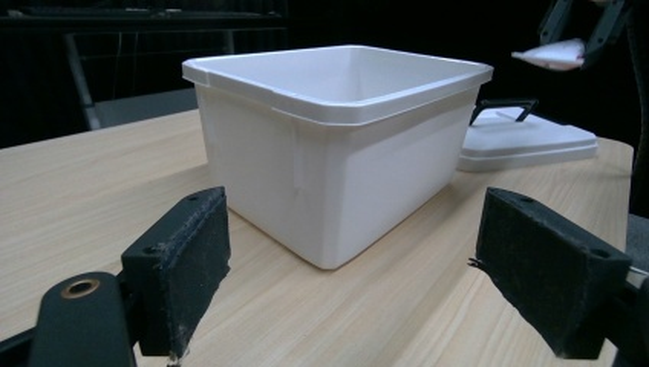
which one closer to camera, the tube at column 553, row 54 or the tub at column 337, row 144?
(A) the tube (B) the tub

(B) the tub

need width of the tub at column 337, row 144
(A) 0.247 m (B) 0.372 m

(A) 0.247 m

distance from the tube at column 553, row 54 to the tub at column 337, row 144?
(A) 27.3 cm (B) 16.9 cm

(B) 16.9 cm

